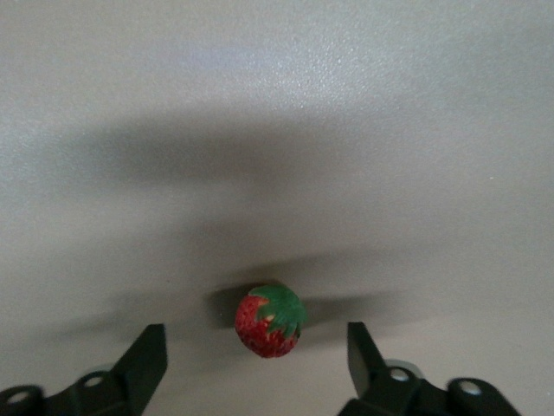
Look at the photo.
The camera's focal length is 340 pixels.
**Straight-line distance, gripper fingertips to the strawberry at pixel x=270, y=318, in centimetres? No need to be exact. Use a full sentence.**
The strawberry at pixel x=270, y=318 lies roughly 3 centimetres from the fingertips.

